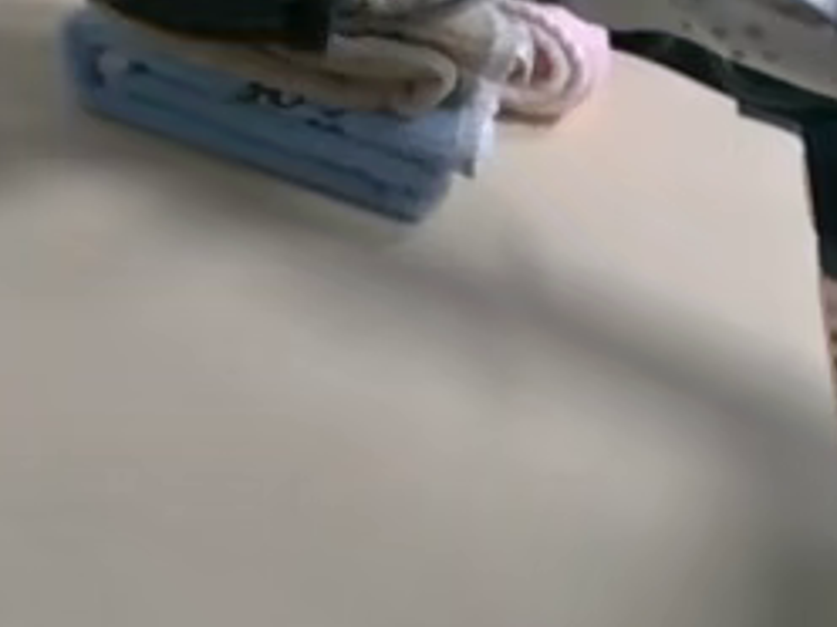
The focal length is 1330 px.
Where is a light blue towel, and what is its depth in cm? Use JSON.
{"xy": [393, 163], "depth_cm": 47.7}
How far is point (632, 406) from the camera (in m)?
0.401
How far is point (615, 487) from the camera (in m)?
0.356
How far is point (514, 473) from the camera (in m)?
0.349
